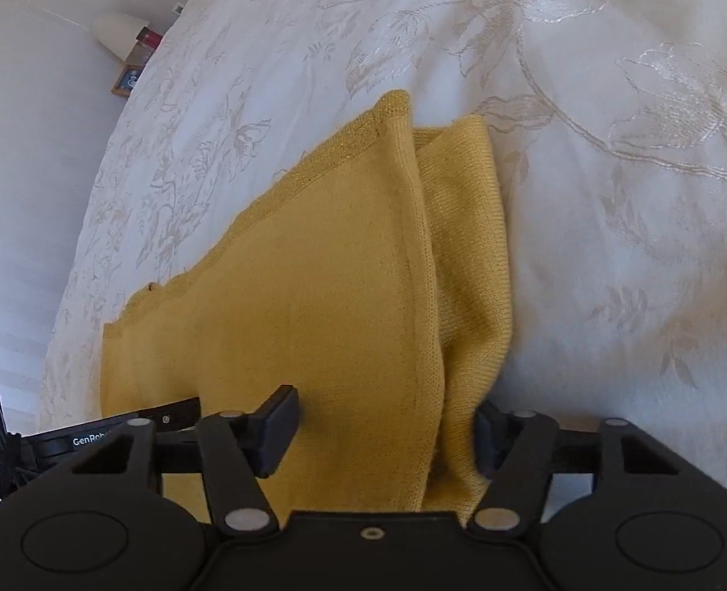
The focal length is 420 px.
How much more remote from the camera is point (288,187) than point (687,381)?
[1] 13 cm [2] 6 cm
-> 1
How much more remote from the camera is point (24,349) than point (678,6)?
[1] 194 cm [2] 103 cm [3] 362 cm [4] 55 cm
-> 2
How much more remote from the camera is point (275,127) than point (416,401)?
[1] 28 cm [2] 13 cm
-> 2
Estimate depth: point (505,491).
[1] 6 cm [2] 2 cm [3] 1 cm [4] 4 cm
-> 1
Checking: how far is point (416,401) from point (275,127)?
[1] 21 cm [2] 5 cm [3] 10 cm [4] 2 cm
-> 1
